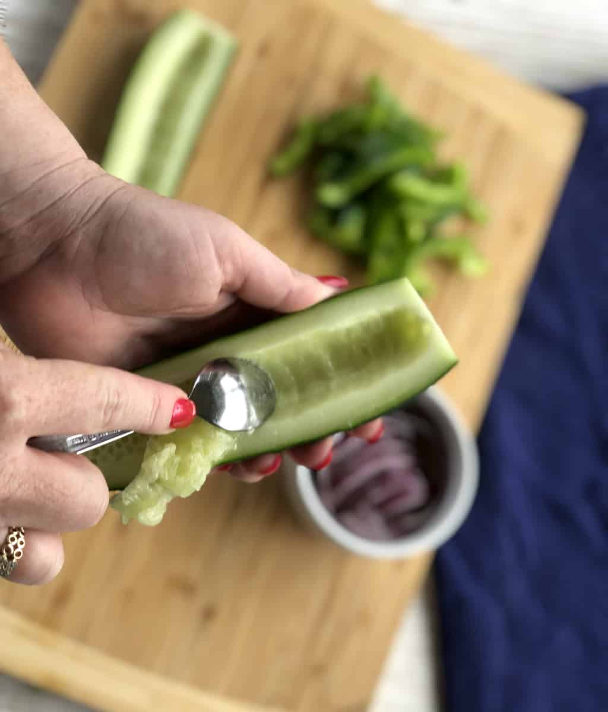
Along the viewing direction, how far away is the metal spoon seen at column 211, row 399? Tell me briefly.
Roughly 0.464 m.
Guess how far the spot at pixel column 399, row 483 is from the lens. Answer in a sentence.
I'd say 0.603 m.
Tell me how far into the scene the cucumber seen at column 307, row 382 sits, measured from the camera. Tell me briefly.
Somewhere near 0.496 m.
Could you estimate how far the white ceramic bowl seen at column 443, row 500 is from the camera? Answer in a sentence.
It's roughly 0.591 m from the lens.
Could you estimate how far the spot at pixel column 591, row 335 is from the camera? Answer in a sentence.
The camera is 0.763 m from the spot at pixel column 591, row 335.
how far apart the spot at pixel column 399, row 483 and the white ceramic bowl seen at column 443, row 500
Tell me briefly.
Roughly 0.026 m.
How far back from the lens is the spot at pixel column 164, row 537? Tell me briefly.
Around 0.601 m.
